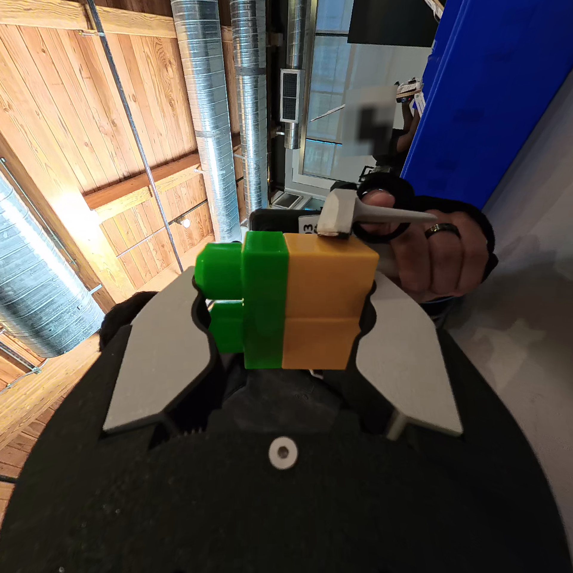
the point at (517, 388) depth from viewpoint (metres) = 0.15
the point at (187, 255) distance to camera (metres) = 3.81
farther object (the point at (160, 199) | the point at (174, 24)) = point at (160, 199)
the point at (174, 24) to the point at (187, 255) dist (metres) = 2.56
range to the point at (403, 128) (metres) = 2.04
range to the point at (311, 334) (metres) = 0.12
the point at (482, 162) z-depth (metres) = 0.27
